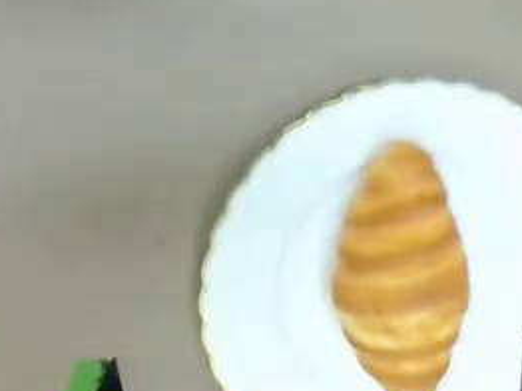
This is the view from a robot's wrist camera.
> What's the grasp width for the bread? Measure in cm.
About 7 cm
